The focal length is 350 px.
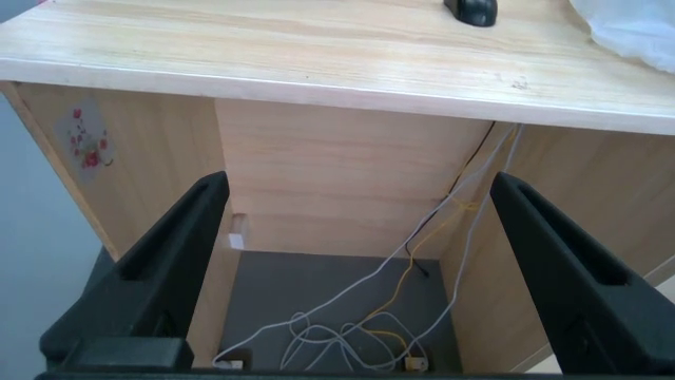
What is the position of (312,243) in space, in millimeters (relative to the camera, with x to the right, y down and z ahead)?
(-70, 156, 1174)

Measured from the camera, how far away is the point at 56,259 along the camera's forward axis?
1.024 metres

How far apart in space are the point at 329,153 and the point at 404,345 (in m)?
0.625

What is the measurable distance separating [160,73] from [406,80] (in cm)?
20.7

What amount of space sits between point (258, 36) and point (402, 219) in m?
0.830

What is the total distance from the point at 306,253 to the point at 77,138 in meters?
0.892

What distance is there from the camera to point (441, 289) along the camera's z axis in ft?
3.809

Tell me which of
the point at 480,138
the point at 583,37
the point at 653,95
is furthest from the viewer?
the point at 480,138

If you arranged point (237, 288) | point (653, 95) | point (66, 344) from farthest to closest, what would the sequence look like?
point (237, 288), point (653, 95), point (66, 344)

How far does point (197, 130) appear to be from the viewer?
2.264 feet

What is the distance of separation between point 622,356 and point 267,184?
93.1 cm

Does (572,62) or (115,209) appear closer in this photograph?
(572,62)

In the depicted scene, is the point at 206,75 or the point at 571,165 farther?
the point at 571,165

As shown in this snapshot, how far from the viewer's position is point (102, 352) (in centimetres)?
6.4

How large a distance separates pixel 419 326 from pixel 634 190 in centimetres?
72.2

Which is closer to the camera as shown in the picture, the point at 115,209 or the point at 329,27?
the point at 329,27

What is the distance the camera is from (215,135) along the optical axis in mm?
800

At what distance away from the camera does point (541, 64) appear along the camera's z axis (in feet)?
1.132

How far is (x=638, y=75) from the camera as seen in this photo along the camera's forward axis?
1.149 ft

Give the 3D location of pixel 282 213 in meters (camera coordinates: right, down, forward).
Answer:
(-0.156, 0.051, 1.060)

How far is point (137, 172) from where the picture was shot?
18.68 inches

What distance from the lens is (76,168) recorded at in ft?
1.188

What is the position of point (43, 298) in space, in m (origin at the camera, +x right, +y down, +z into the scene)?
(-0.777, 0.270, 0.931)
